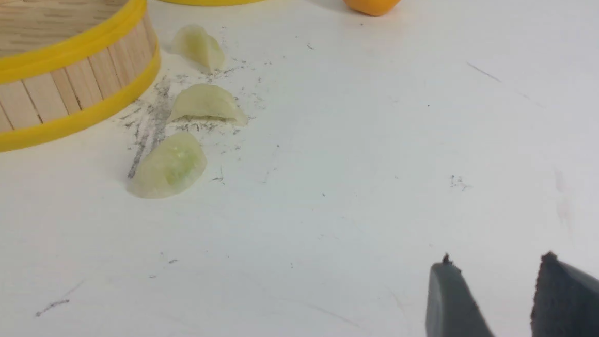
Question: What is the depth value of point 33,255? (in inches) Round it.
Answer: Around 11 in.

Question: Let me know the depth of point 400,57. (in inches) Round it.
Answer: Around 17 in.

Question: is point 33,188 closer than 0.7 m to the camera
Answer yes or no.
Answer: Yes.

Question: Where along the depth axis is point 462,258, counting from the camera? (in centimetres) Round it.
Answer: Around 27 cm.

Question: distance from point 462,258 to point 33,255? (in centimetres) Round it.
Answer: Around 25 cm.

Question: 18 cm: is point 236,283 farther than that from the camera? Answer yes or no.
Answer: Yes.

